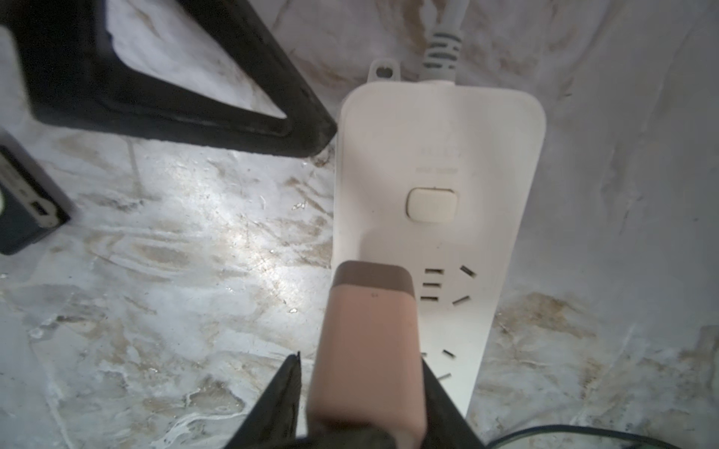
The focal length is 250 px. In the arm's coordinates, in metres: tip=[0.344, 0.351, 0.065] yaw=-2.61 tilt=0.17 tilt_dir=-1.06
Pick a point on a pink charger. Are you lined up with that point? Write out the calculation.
Pink charger: pixel (370, 342)
Going straight down, the gripper lands at: (355, 292)
Gap right in the picture: about 0.003 m
Gap up in the picture: about 0.031 m (as if seen from straight overhead; perspective puts the point's pixel below the landing spot)
Picture right, in the arm's axes = (cos(yaw), sin(yaw)) = (cos(-2.61), sin(-2.61)) = (-0.862, -0.507)
Picture up, in the arm's axes = (-sin(yaw), cos(yaw)) = (0.507, -0.862)
Move = gap right * picture right + gap up * picture up = 0.003 * (-0.862, -0.507) + 0.031 * (0.507, -0.862) = (0.013, -0.028) m
Target = tip + move = (0.344, 0.351) + (0.013, -0.028) = (0.357, 0.323) m
Distance to move = sqrt(0.013^2 + (-0.028)^2) = 0.031 m
Lined up (within 0.02 m)? 0.031 >= 0.02, so no
